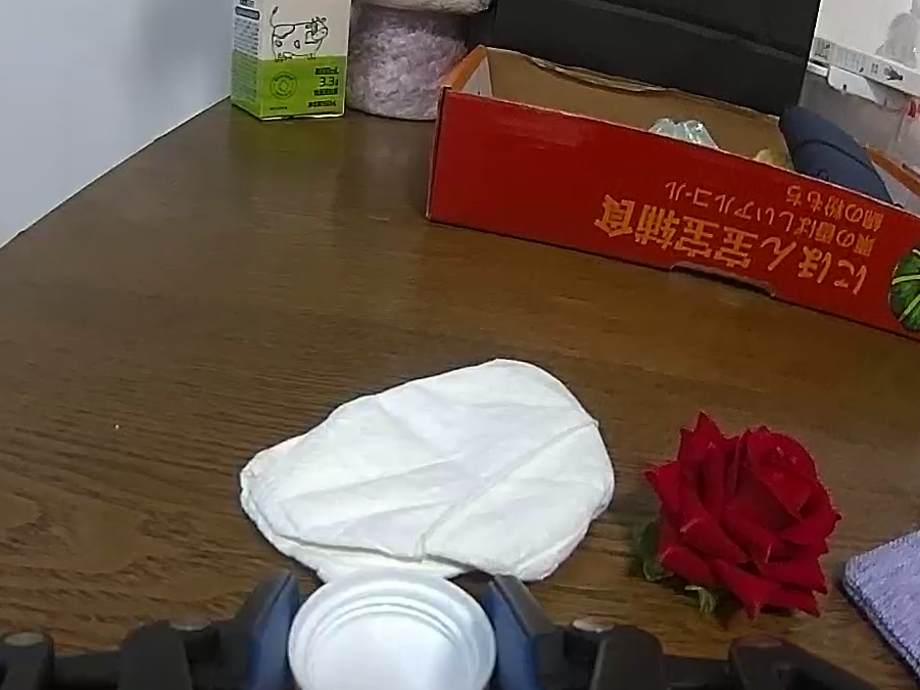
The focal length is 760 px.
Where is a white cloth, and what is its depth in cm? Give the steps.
Position in the image: (486, 465)
Endpoints: (243, 469), (612, 469)
Apparent size = 612 − 243 = 369 px
Physical size ≈ 10.1 cm
Depth = focal length × physical size / apparent size = 760 × 10.1 / 369 = 20.8 cm
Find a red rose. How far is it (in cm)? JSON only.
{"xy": [746, 516], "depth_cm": 17.9}
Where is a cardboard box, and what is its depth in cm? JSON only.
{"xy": [542, 151], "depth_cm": 35.6}
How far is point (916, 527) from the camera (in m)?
0.222
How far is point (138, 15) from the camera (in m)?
0.665
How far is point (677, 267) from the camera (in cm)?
37.7
